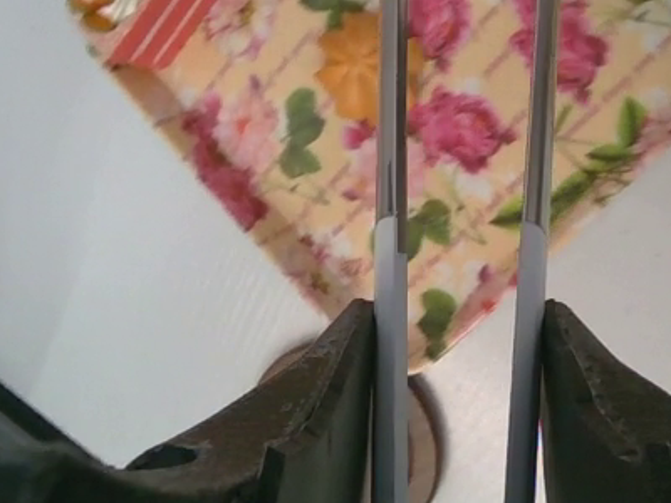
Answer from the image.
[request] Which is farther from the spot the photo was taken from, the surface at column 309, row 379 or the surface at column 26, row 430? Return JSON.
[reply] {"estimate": "surface at column 26, row 430"}
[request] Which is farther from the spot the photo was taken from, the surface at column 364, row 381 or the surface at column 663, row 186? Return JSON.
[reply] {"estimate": "surface at column 663, row 186"}
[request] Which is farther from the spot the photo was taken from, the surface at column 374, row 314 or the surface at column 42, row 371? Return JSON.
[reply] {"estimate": "surface at column 42, row 371"}
